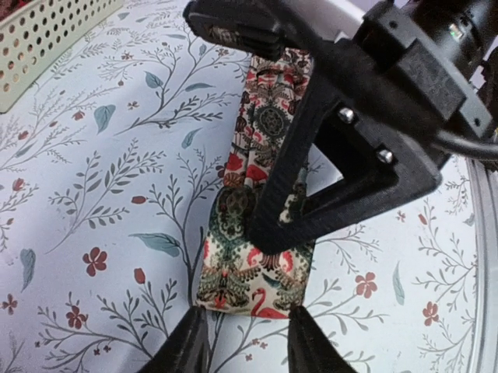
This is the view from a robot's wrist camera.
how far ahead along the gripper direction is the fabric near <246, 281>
~2.1 cm
